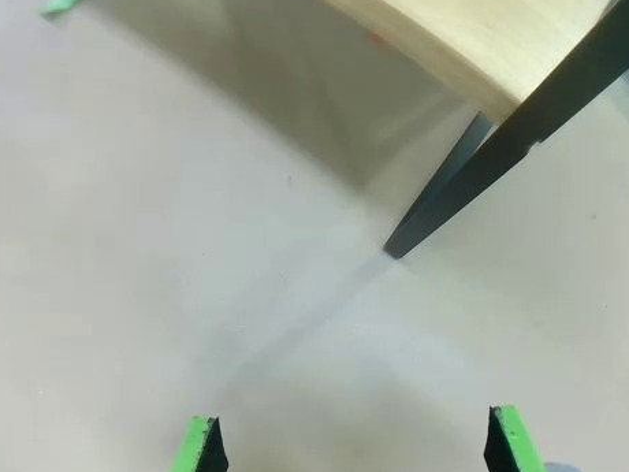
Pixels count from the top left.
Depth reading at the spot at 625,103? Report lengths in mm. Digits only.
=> 1322
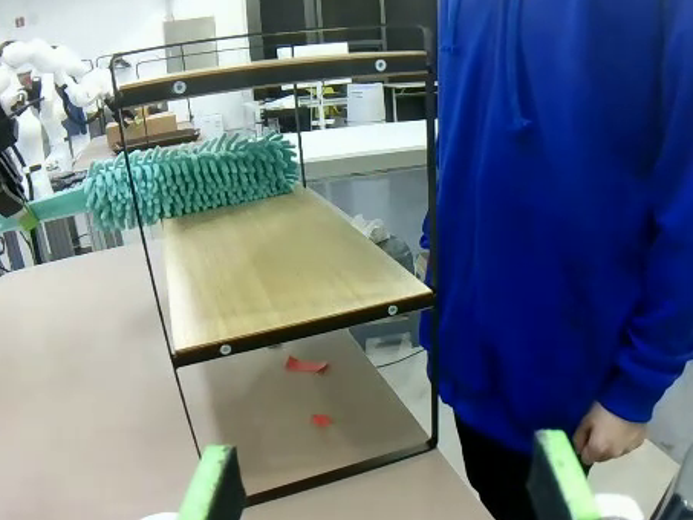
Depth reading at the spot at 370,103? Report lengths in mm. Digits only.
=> 5554
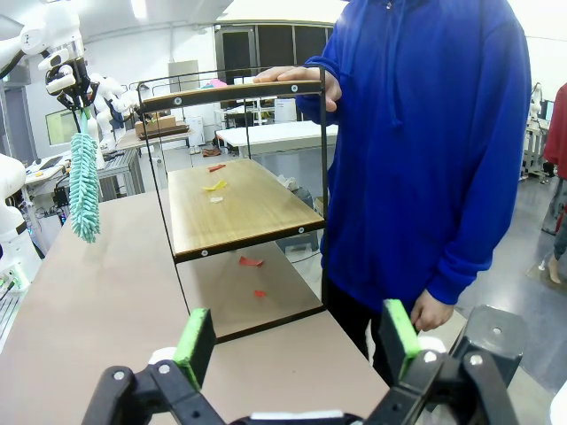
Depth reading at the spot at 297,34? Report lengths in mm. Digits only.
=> 6307
